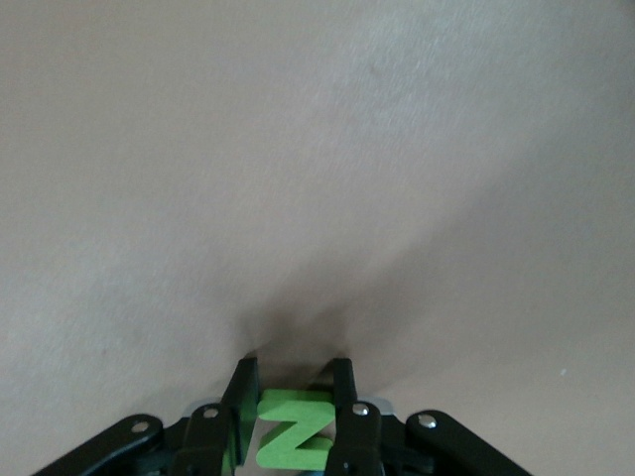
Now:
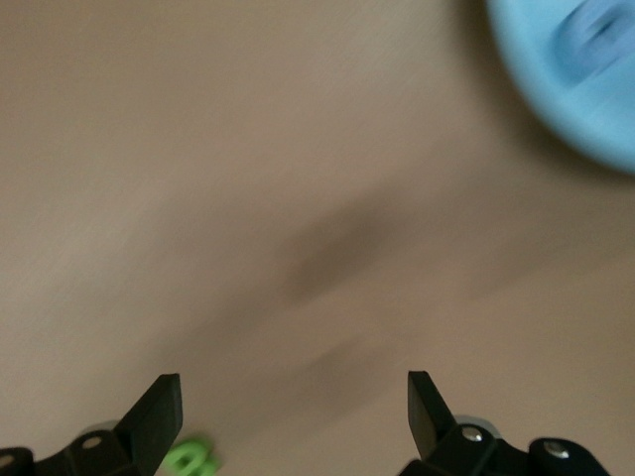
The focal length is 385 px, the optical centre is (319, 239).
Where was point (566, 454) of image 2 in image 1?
on the gripper
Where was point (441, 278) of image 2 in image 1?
[607, 237]
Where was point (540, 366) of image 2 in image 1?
out of view
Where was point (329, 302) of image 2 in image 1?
[458, 286]
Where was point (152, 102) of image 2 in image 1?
[213, 33]
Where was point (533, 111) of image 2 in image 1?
out of view
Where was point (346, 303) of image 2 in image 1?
[481, 286]
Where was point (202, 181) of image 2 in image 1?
[280, 131]
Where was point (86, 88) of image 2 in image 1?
[128, 23]
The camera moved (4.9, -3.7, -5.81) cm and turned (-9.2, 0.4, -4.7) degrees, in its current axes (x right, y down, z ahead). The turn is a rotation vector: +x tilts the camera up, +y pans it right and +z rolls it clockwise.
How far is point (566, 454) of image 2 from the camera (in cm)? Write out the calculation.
In image 1: it moves with the camera, so can't triangulate
Depth by eye ≈ 9.2 cm
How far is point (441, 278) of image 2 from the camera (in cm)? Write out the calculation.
In image 1: (607, 237)
Lens distortion: small
Corrected for the turn = (607, 237) rotated by (9.2, -0.4, 4.7) degrees = (607, 199)
Parallax in x = 607 - 441 = 166 px
Pixels from centre = 607 - 319 = 288 px
Depth = (focal length × move right - pixels from centre × move ahead) / parallax = (385 × 4.9 - 288 × (-5.81)) / 166 = (1886.5 - (-1673.28)) / 166 = 3559.78 / 166 = 21.4 cm
